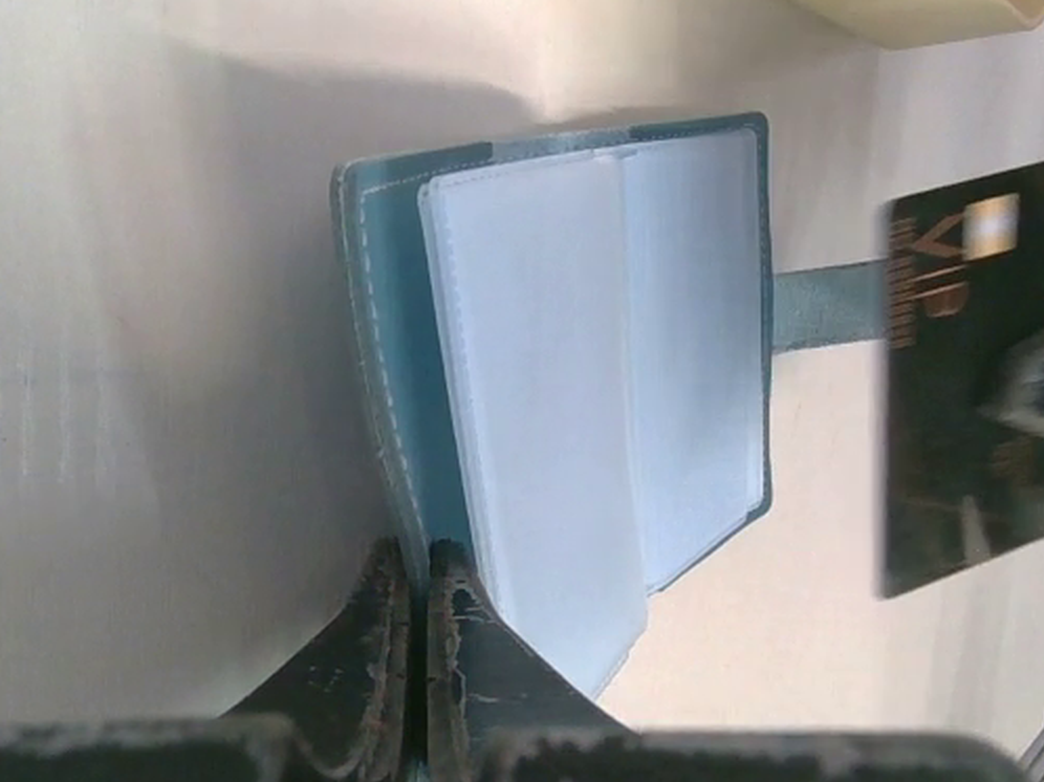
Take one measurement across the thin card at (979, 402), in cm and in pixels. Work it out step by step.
Real size ≈ 9.0 cm
Opposite edges: (972, 564), (989, 177)
Size in pixels = √((989 − 972)² + (564 − 177)²) = 387 px
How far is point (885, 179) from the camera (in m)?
0.29
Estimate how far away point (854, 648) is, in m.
0.33
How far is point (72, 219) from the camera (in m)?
0.11
